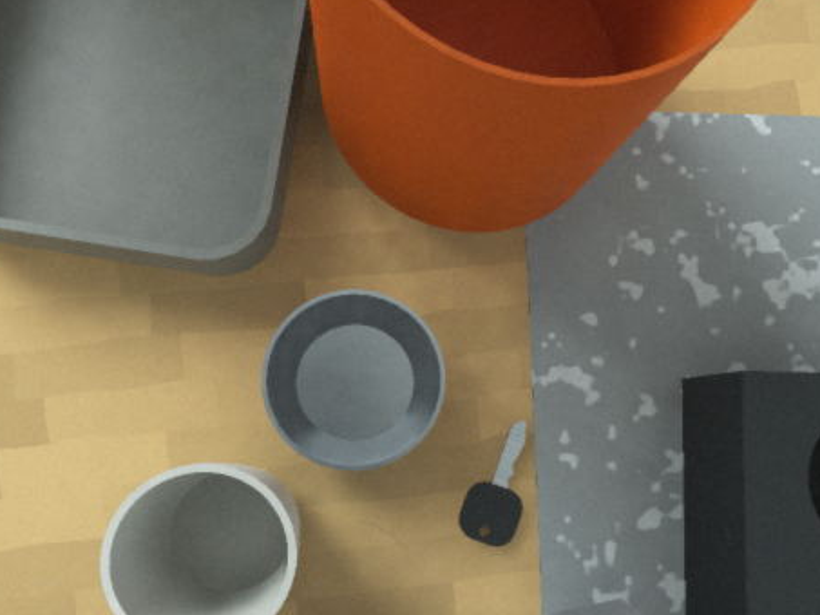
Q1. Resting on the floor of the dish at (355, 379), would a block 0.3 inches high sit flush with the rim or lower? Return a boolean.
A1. true

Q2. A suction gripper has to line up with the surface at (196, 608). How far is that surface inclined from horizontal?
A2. 86°

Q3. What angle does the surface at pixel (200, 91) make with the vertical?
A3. 90°

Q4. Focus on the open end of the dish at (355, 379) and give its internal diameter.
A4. 2.0 inches

